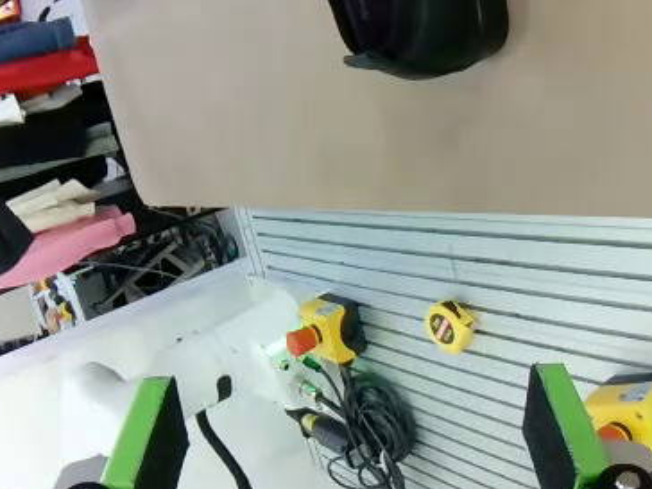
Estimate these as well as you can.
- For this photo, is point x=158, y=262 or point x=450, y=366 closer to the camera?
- point x=450, y=366
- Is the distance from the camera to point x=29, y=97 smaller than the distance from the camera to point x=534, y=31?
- no
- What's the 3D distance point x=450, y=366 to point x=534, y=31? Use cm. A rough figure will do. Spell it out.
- fifty-two centimetres
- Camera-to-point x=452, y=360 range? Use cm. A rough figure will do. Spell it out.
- seventy-nine centimetres
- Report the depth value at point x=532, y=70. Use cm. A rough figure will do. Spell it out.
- thirty-eight centimetres
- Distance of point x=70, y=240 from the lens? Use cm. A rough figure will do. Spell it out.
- one hundred eighty-nine centimetres
